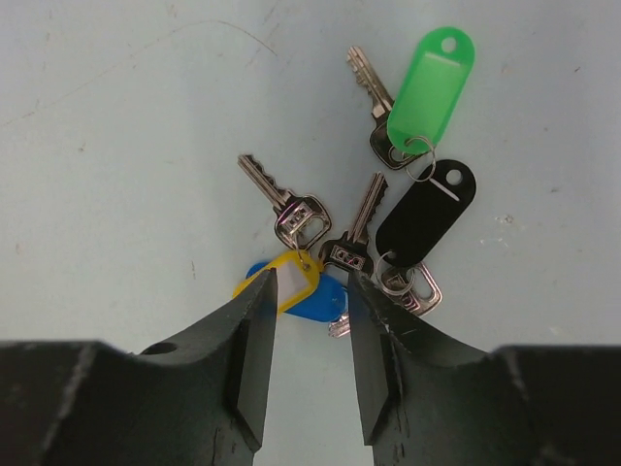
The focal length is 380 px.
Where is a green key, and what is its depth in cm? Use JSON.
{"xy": [442, 62], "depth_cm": 14.7}
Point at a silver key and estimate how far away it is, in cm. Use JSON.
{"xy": [296, 211], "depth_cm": 17.2}
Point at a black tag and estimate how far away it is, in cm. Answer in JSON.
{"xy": [430, 208], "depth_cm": 15.4}
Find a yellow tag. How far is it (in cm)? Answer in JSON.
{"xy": [298, 281], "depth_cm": 17.1}
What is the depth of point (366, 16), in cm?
15.5
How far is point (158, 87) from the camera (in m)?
0.18
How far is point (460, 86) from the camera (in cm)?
14.6
